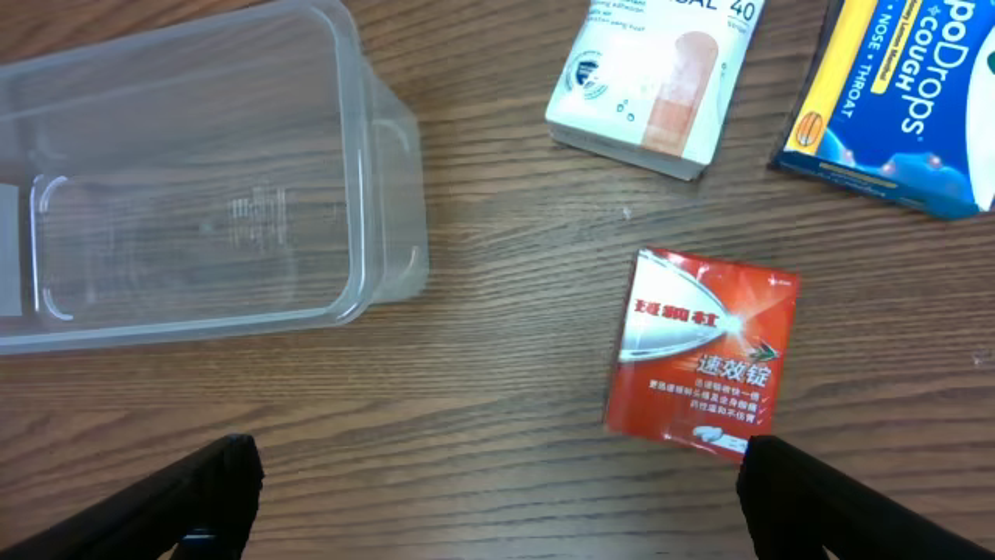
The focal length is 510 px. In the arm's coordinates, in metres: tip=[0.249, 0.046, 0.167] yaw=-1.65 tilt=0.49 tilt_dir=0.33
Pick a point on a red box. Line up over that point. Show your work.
Red box: pixel (709, 311)
Going straight down, the gripper lands at: (564, 350)
Gap right in the image: about 0.066 m
Gap up in the image: about 0.023 m
Image right, in the arm's axes = (cos(yaw), sin(yaw)) = (cos(-1.65), sin(-1.65)) = (-0.079, -0.997)
Image up, in the arm's axes = (-sin(yaw), cos(yaw)) = (0.997, -0.079)
Move = gap right * image right + gap up * image up = 0.066 * (-0.079, -0.997) + 0.023 * (0.997, -0.079) = (0.018, -0.068) m
New position = tip + move = (0.249, 0.046) + (0.018, -0.068) = (0.267, -0.022) m
Length of the move = sqrt(0.018^2 + (-0.068)^2) = 0.070 m
Lined up before the move (within 0.02 m)? 0.070 >= 0.02, so no
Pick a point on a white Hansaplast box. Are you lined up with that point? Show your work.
White Hansaplast box: pixel (638, 109)
Going straight down, the gripper lands at: (564, 350)
Gap right in the image: about 0.035 m
Gap up in the image: about 0.115 m
Image right, in the arm's axes = (cos(yaw), sin(yaw)) = (cos(-1.65), sin(-1.65)) = (-0.079, -0.997)
Image up, in the arm's axes = (-sin(yaw), cos(yaw)) = (0.997, -0.079)
Move = gap right * image right + gap up * image up = 0.035 * (-0.079, -0.997) + 0.115 * (0.997, -0.079) = (0.112, -0.044) m
New position = tip + move = (0.249, 0.046) + (0.112, -0.044) = (0.361, 0.002) m
Length of the move = sqrt(0.112^2 + (-0.044)^2) = 0.120 m
Lined up (within 0.02 m)? 0.120 >= 0.02, so no
